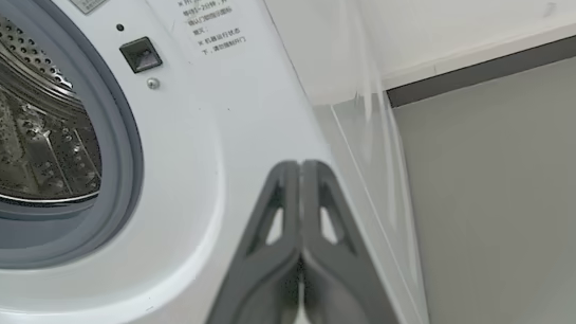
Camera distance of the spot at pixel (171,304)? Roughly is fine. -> The depth is 51 cm.
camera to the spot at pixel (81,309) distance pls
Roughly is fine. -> About 56 cm from the camera.
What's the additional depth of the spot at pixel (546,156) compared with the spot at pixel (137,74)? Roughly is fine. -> That's about 43 cm.
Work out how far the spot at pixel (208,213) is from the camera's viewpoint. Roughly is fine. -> 45 cm.
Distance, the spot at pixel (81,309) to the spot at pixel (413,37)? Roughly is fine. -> That's roughly 72 cm.
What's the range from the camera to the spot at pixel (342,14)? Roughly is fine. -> Somewhere near 65 cm.
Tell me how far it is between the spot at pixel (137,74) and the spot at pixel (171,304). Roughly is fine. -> Around 24 cm, point to point.
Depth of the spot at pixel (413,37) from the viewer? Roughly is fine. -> It's roughly 96 cm from the lens.
